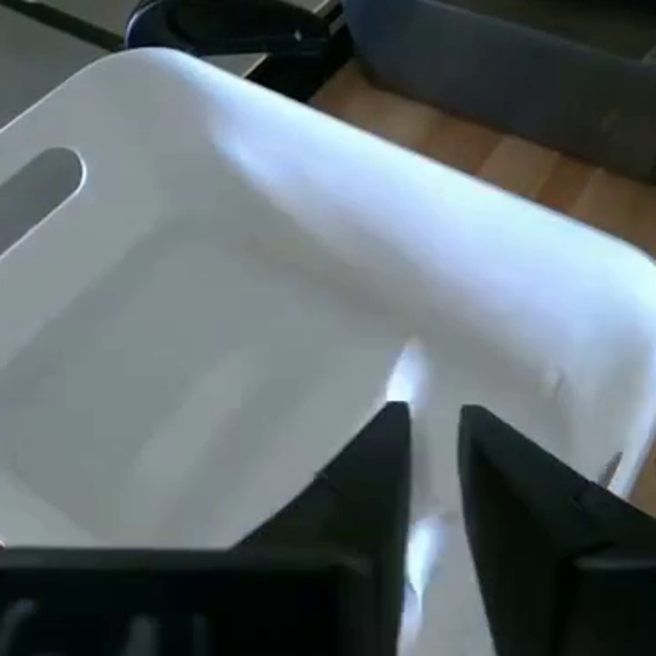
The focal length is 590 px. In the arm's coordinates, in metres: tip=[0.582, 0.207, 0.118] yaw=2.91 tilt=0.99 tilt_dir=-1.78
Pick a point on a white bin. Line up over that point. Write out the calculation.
White bin: pixel (168, 365)
Going straight down, the gripper lands at: (437, 562)
Gap right in the picture ≈ -0.095 m
Gap up in the picture ≈ 0.070 m
Picture right, in the arm's axes = (cos(yaw), sin(yaw)) = (cos(2.91), sin(2.91)) = (-0.973, 0.230)
Picture up, in the arm's axes = (-sin(yaw), cos(yaw)) = (-0.230, -0.973)
Move = gap right × picture right + gap up × picture up = -0.095 × (-0.973, 0.230) + 0.070 × (-0.230, -0.973) = (0.076, -0.090) m
New position = tip + move = (0.582, 0.207) + (0.076, -0.090) = (0.658, 0.117) m
Distance to move = √(0.076² + (-0.090)²) = 0.118 m
Lined up already (within 0.02 m)? 0.118 ≥ 0.02, so no
